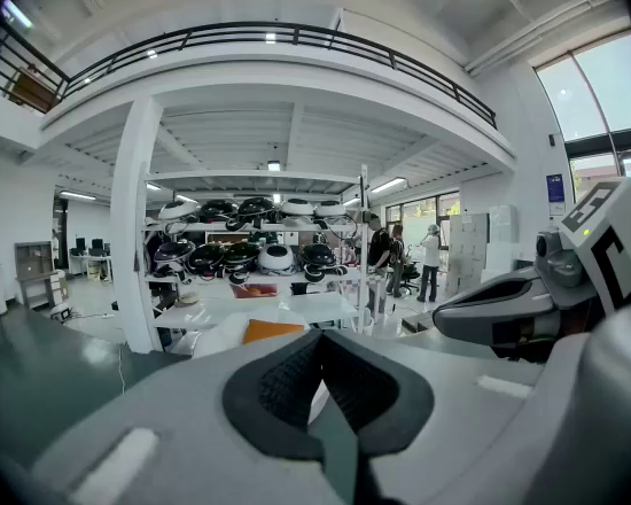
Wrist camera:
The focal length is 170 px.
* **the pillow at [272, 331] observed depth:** 3.5 feet.
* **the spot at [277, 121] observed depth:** 6.3 feet.
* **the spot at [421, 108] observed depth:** 4.3 feet.
